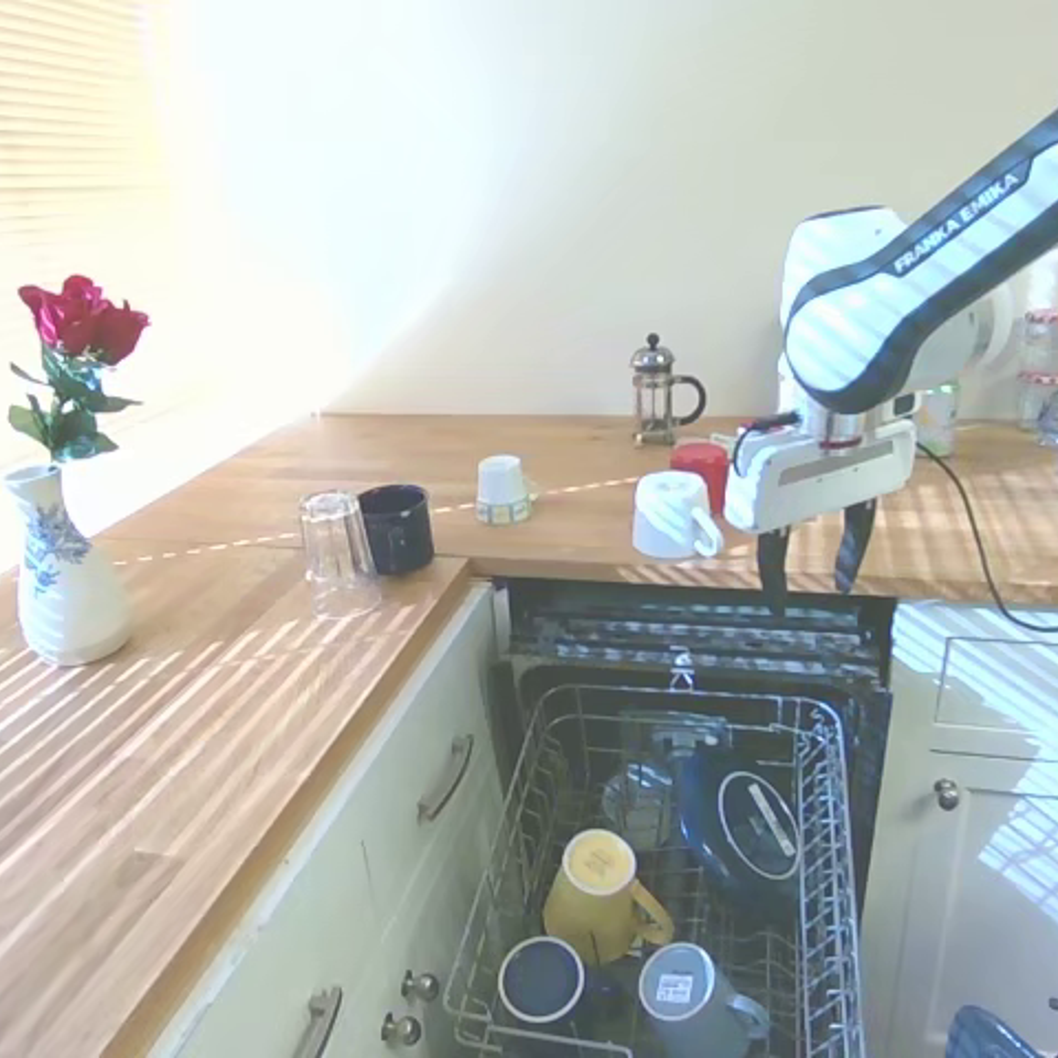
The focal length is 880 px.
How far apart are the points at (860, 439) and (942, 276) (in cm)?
24.3
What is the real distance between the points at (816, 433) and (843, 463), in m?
0.061
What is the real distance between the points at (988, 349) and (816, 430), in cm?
14.1
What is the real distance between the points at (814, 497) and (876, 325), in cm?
22.6
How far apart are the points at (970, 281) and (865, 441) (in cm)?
26.3
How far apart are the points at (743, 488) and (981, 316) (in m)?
0.214
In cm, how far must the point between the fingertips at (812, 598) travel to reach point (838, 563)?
4.6
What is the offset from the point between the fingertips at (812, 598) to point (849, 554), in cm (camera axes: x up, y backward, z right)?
4.2, 0.2, 3.5
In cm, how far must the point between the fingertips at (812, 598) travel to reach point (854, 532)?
7.3
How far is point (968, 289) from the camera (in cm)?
52.3
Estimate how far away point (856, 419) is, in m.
0.723
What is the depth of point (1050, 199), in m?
0.480
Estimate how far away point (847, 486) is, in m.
0.780
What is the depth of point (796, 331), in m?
0.608
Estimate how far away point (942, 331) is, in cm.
59.6
